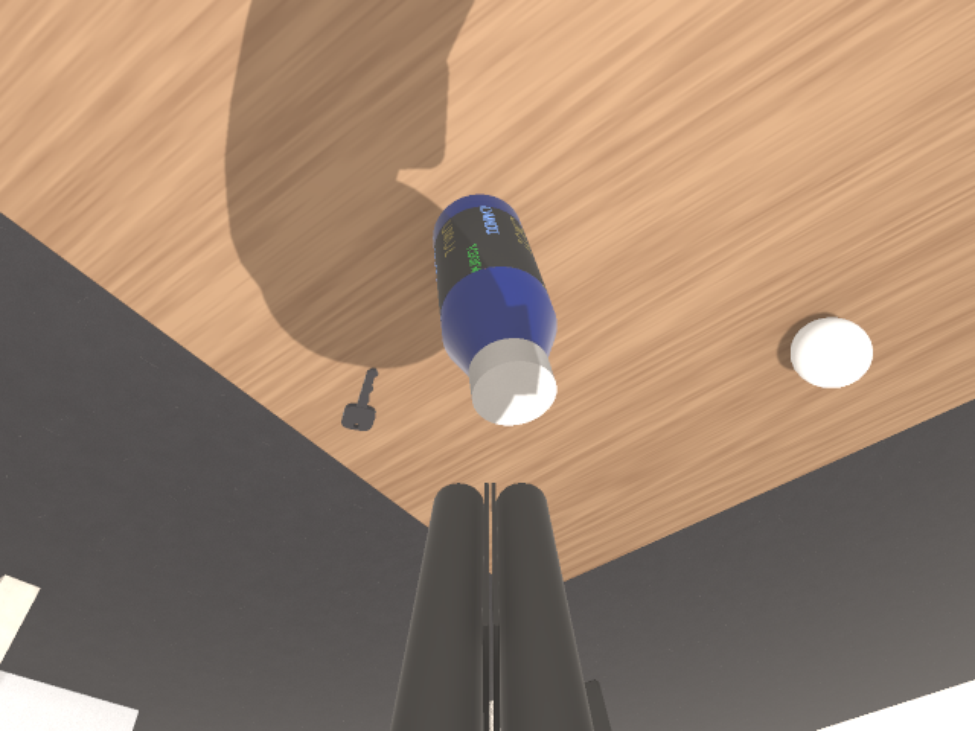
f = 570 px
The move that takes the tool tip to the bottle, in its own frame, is 2 mm to the right, 33 mm up and 95 mm forward.
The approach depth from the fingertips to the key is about 223 mm.
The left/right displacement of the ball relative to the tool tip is 197 mm to the right.
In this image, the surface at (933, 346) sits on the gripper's right.
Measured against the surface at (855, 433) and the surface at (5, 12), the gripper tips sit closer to the surface at (5, 12).
